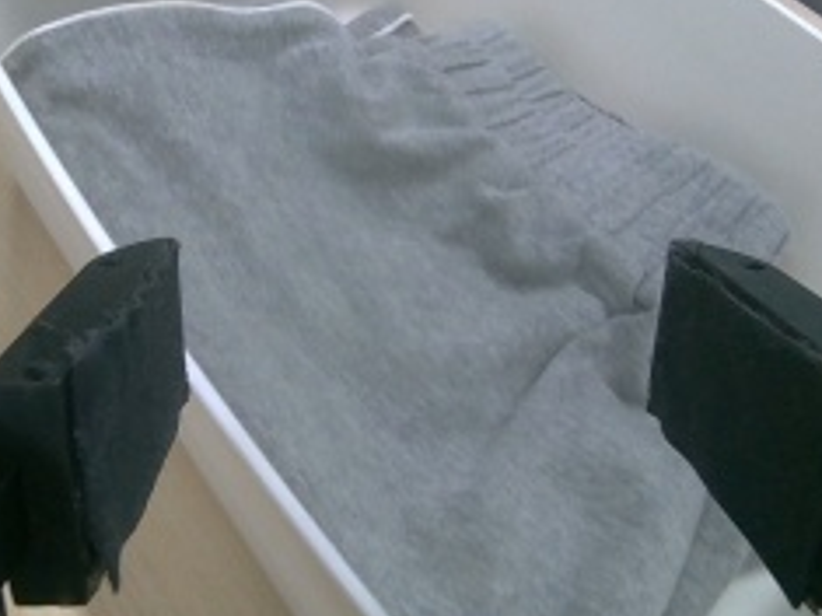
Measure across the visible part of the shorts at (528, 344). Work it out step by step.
Actual span ≈ 20.7 cm
Opposite edges: (268, 7), (720, 592)
Span in pixels = √((720 − 268)² + (592 − 7)²) = 739 px
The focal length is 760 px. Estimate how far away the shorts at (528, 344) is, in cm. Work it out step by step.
Distance from the camera = focal length × actual span ÷ span in pixels = 760 × 20.7 ÷ 739 = 21.3 cm
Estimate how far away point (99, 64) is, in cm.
20.8
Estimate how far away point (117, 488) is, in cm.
7.5
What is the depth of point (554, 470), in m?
0.198
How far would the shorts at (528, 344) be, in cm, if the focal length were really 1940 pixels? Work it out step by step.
Distance from the camera = focal length × actual span ÷ span in pixels = 1940 × 20.7 ÷ 739 = 54.3 cm
